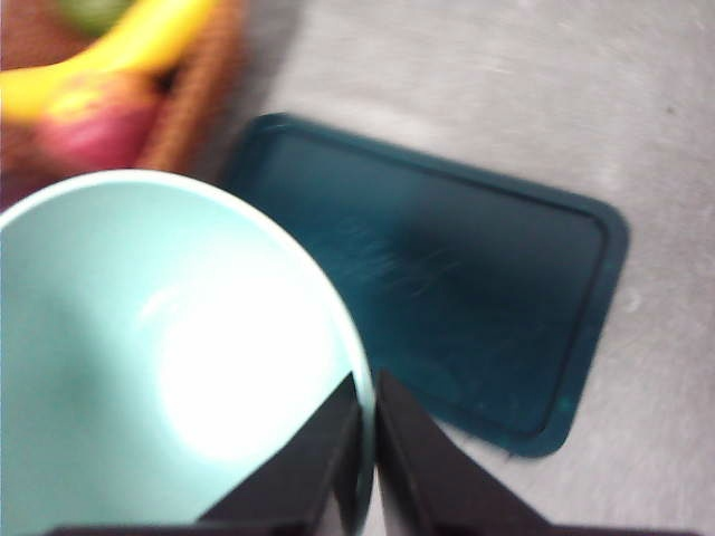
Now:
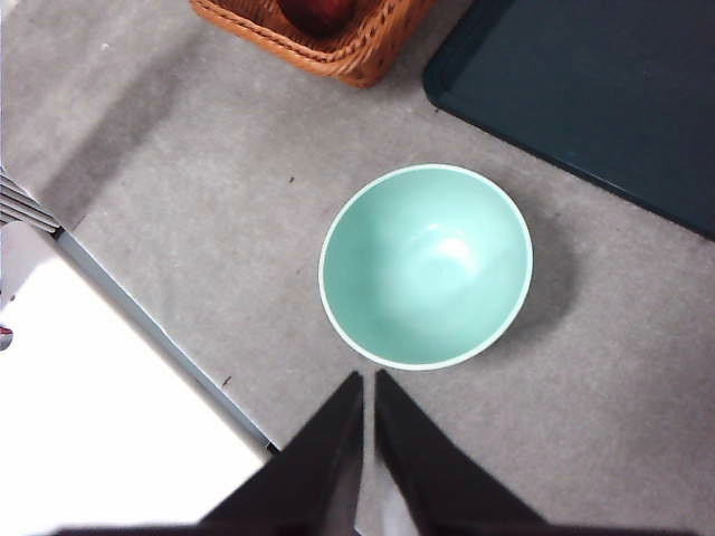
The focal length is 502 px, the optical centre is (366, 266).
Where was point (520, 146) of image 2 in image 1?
hidden
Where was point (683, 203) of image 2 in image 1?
[438, 412]
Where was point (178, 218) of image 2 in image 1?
out of view
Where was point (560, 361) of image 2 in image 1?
out of view
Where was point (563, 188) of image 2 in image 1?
hidden
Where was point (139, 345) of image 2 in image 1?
out of view
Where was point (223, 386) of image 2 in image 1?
out of view
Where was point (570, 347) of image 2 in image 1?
out of view
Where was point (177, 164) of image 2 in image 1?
out of view
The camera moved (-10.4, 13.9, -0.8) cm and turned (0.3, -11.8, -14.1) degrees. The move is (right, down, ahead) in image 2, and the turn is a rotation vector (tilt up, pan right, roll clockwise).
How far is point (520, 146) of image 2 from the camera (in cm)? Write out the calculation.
Match in image 1: hidden, so can't triangulate
Depth: about 33.9 cm
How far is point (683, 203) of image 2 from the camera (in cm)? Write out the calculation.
Match in image 1: (438, 412)
Lens distortion: small
With the camera's turn undone = (438, 412) rotated by (-0.3, 11.8, 14.1) degrees = (506, 448)
Disparity in y = 448 - 203 = 245 px
Pixels from centre = 448 - 266 = 182 px
Depth = (focal length * move down - pixels from centre * move ahead) / disparity = (502 * 13.9 - 182 * (-0.8)) / 245 = (6977.8 - (-145.6)) / 245 = 7123.4 / 245 = 29.1 cm
